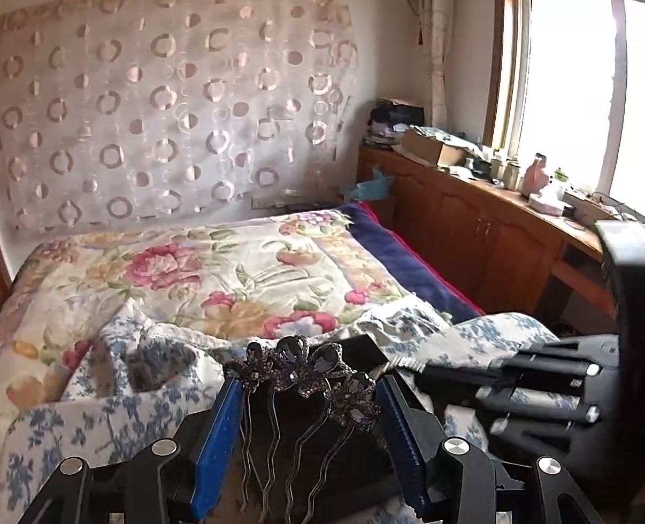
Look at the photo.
How much farther off is the cabinet located at <471, 236> than the point at <383, 271>?
Answer: About 0.39 metres.
Find the distance between the black box located at <338, 466> and the camera.
Answer: Its depth is about 0.16 metres.
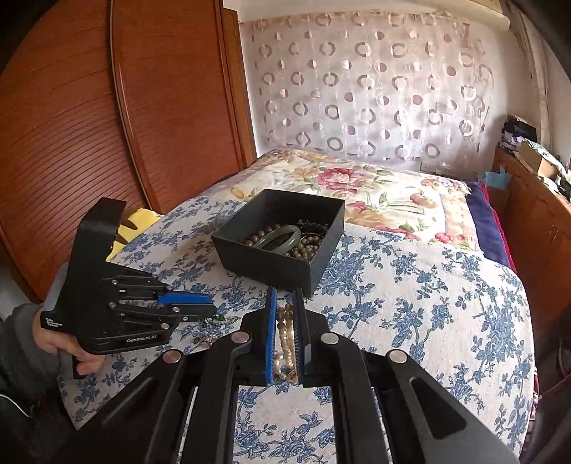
How much farther off is the point at <265, 182> than the point at <266, 208>?
Answer: About 0.79 metres.
Find the distance between the point at <169, 126> and the camera.
Answer: Its depth is about 0.85 metres.
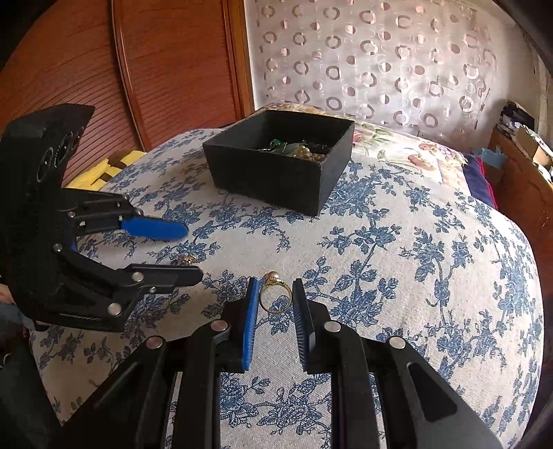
How much farther off is the wooden headboard located at <173, 69> than the yellow plush located at <103, 169>?
Answer: About 0.22 metres.
Find the distance between the pearl located at <275, 294> and the camera.
Answer: Its depth is about 0.14 metres.
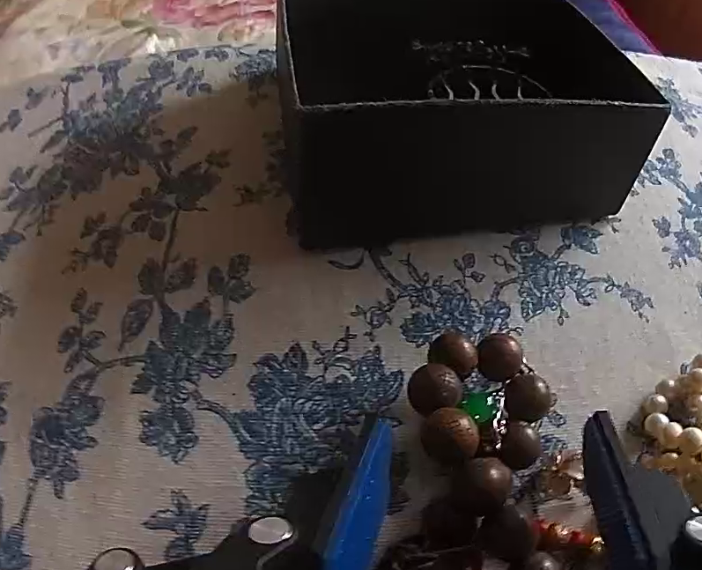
How much farther off is the point at <98, 110> than the point at <187, 247>?
Answer: About 0.05 metres.
Find the distance between the point at <355, 341> and the camera.
Answer: Its depth is about 0.16 metres.
